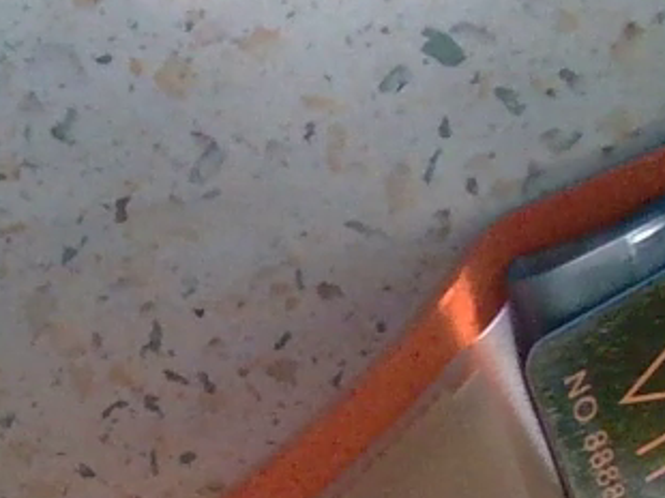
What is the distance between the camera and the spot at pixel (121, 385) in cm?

8.8 cm.

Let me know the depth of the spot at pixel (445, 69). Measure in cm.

9.2 cm.

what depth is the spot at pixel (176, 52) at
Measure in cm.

8.4 cm.

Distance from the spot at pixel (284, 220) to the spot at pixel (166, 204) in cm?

1.3 cm.

